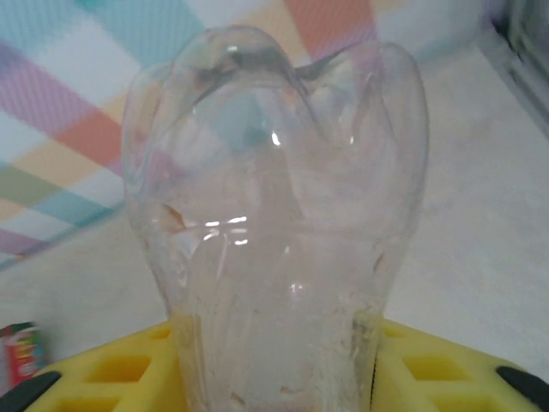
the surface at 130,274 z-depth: 528 millimetres
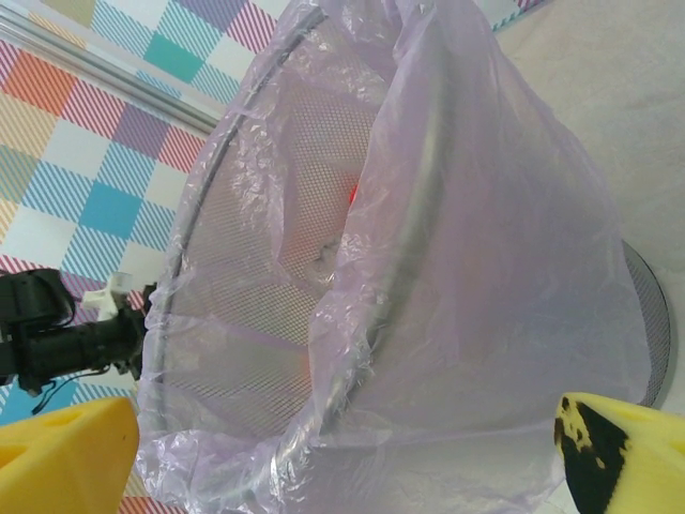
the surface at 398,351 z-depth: 107 millimetres
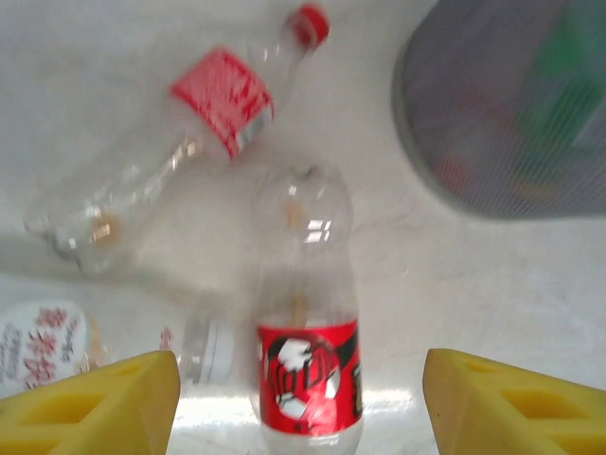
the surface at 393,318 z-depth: 309 millimetres
